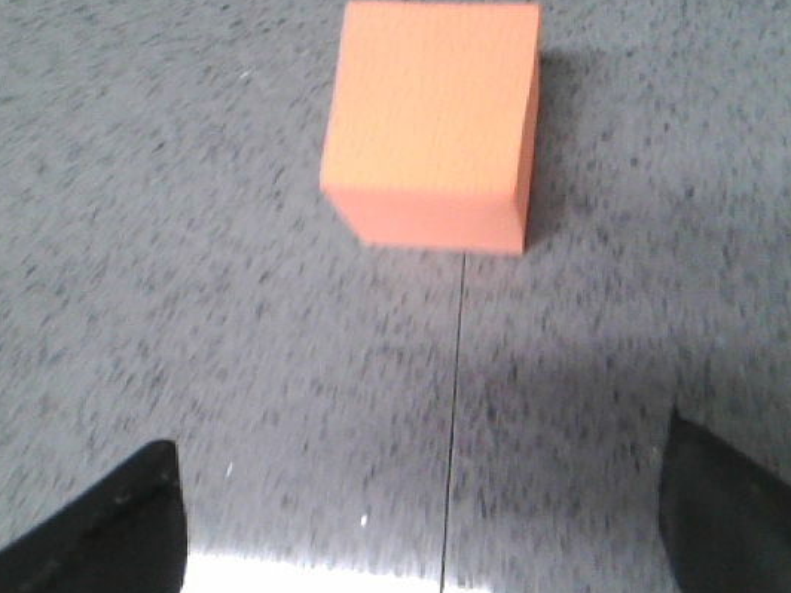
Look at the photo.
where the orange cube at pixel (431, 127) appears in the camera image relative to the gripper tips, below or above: Above
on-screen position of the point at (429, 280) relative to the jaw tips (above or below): Above
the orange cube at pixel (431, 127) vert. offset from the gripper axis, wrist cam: Up 4cm
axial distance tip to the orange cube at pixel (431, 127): 12cm
